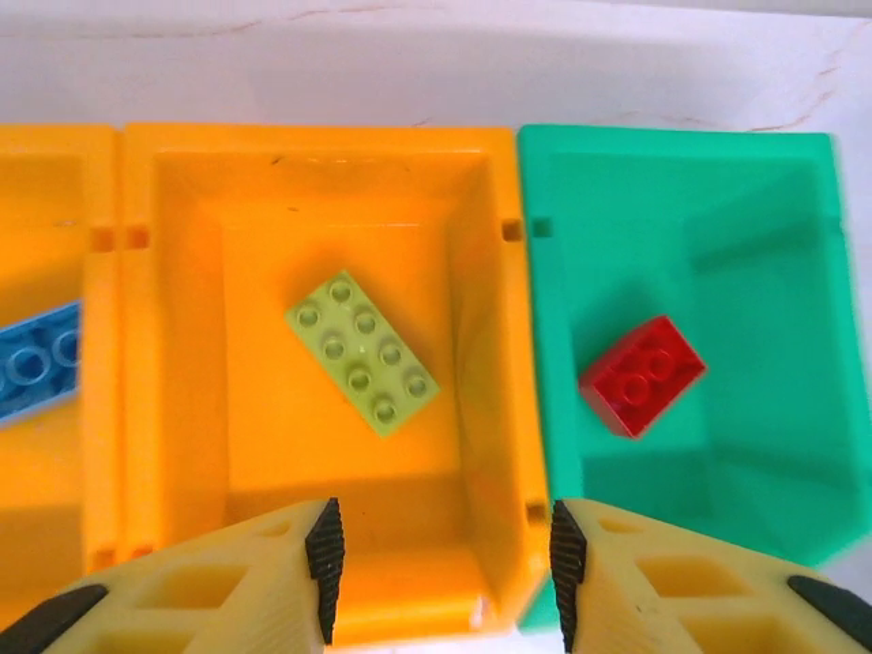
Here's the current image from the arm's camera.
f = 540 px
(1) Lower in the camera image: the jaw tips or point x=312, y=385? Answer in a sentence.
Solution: In the camera image, the jaw tips appear lower than point x=312, y=385.
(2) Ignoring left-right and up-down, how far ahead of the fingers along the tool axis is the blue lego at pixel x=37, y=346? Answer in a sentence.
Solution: Looking down the gripper's axis, the fingertips are behind the blue lego at pixel x=37, y=346 by 10.3 centimetres.
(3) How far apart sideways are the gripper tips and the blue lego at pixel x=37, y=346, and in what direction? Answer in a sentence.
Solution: The side offset from the fingertips to the blue lego at pixel x=37, y=346 works out to 15.0 centimetres to the left.
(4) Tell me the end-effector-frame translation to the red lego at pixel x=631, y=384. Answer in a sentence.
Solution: It's 8.2 centimetres to the right, 5.1 centimetres down and 12.9 centimetres forward.
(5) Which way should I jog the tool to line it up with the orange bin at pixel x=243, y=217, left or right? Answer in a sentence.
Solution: Relative to the end effector, the orange bin at pixel x=243, y=217 falls on the left.
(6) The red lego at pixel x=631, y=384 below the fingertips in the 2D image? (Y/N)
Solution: N.
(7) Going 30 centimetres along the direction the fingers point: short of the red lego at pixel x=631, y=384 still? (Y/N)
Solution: N
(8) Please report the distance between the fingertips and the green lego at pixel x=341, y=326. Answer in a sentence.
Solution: Right now, the green lego at pixel x=341, y=326 is 12.9 centimetres from the gripper tips.
